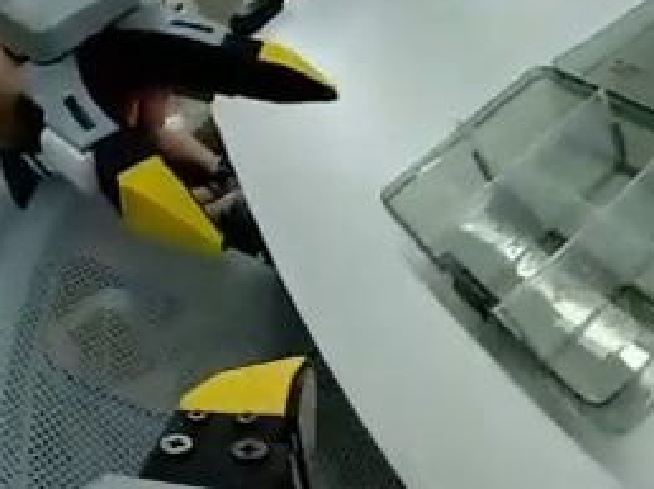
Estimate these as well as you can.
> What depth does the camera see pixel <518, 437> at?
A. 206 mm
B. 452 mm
A
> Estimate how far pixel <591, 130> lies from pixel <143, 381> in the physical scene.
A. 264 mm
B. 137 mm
A
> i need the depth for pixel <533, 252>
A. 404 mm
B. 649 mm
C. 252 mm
C
